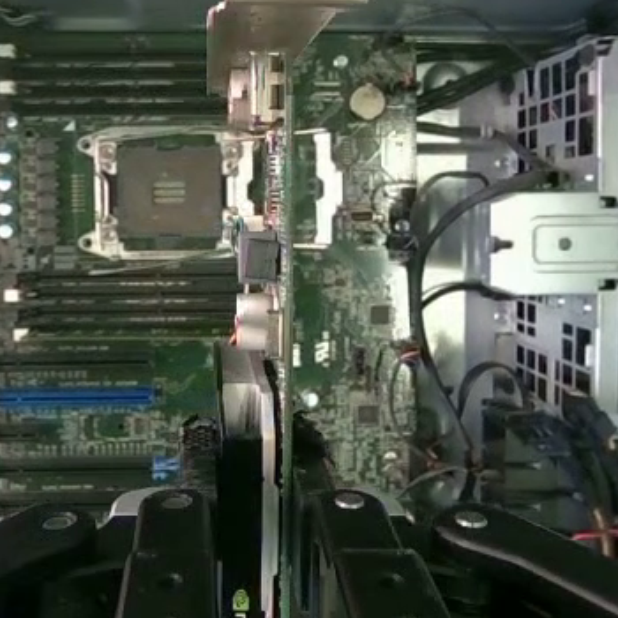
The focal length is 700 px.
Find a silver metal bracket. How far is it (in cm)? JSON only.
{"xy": [562, 242], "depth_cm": 32.5}
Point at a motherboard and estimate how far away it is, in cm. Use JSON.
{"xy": [64, 290], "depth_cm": 39.5}
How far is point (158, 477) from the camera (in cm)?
39.0
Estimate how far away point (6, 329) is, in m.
0.396
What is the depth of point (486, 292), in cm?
40.8
